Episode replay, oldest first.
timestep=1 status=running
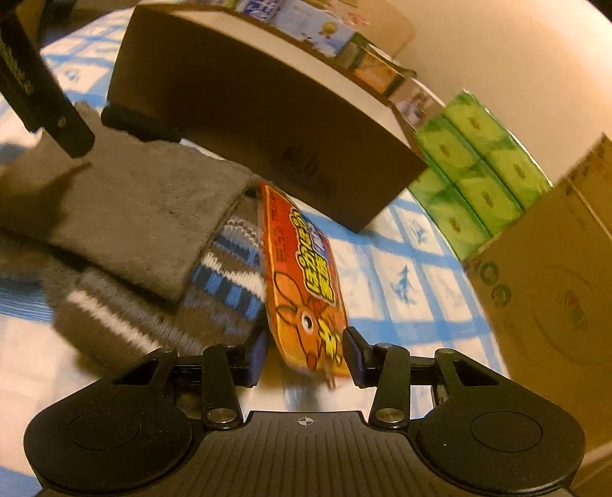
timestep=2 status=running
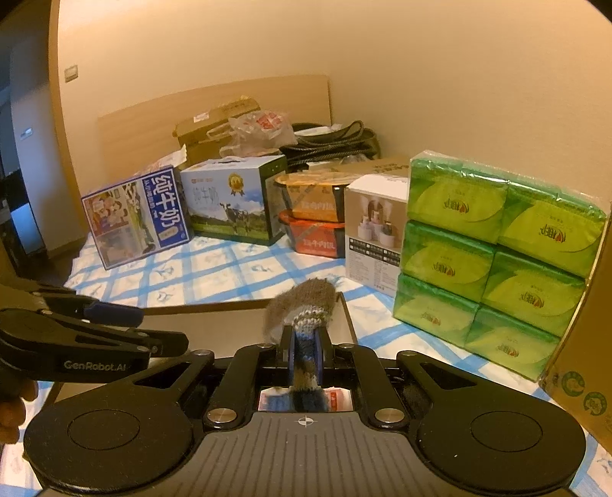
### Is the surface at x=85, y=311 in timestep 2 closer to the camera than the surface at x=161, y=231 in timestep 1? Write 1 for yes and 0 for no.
0

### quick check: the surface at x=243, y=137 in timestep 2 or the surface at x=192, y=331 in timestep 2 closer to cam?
The surface at x=192, y=331 in timestep 2

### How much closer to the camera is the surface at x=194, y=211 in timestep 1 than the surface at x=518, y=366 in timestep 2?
15.8 centimeters

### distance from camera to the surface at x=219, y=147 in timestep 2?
109.2 centimeters

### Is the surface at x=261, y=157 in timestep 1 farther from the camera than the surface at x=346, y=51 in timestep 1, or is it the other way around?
The surface at x=346, y=51 in timestep 1

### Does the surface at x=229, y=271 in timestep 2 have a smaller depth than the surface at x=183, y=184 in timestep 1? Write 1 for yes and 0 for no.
0

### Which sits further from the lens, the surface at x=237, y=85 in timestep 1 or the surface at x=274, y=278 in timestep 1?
The surface at x=237, y=85 in timestep 1

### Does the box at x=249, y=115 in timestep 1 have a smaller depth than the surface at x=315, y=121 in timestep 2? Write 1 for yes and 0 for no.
1

